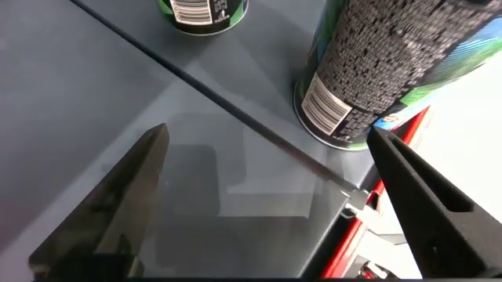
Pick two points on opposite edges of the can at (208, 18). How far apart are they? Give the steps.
Real size: about 5.4 cm
Edge pixels: (167, 18), (242, 18)
Size in the image = 242 - 167 = 75 px
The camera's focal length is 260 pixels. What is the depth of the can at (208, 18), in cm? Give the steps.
Distance = focal length * real size / size in the image = 260 * 5.4 / 75 = 18.7 cm
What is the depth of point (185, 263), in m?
0.14
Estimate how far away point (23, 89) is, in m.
0.17
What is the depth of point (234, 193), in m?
0.15
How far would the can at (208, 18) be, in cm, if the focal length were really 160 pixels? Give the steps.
Distance = focal length * real size / size in the image = 160 * 5.4 / 75 = 11.5 cm
